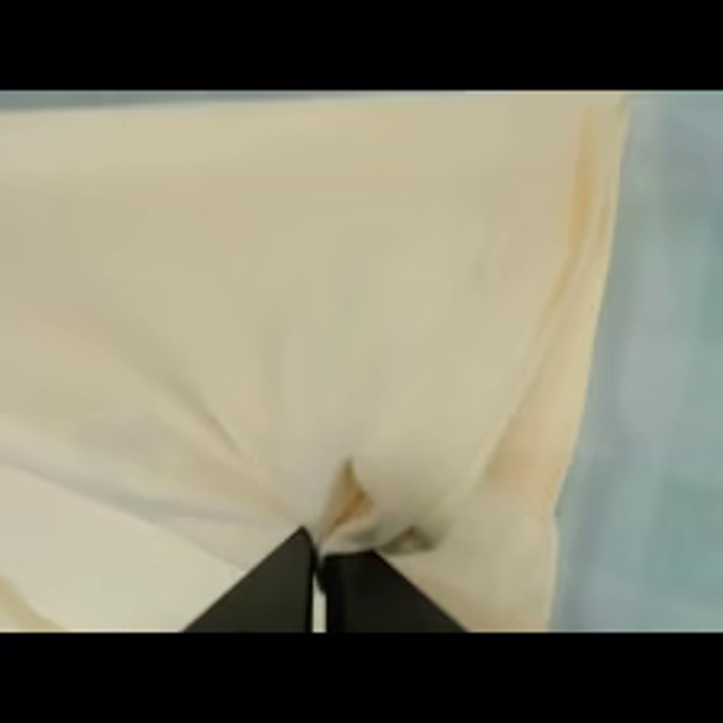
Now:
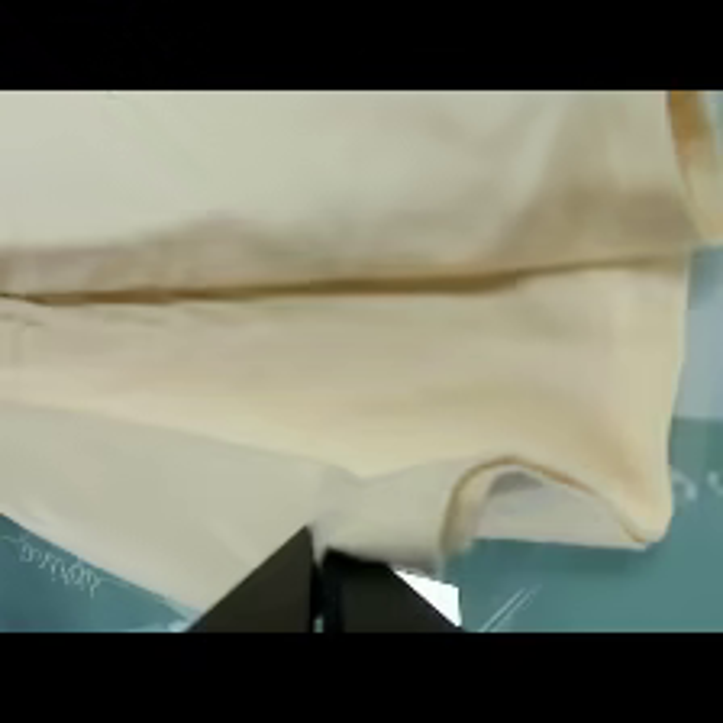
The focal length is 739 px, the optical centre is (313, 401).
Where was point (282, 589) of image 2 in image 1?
on the gripper
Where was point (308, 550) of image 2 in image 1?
on the gripper
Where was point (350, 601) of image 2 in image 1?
on the gripper
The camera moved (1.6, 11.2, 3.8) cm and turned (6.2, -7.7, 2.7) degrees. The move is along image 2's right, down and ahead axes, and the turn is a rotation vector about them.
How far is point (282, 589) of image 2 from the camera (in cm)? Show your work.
Match in image 1: it moves with the camera, so can't triangulate
Depth by eye ≈ 14.9 cm
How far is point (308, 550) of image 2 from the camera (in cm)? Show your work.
Match in image 1: it moves with the camera, so can't triangulate
Depth by eye ≈ 17.4 cm
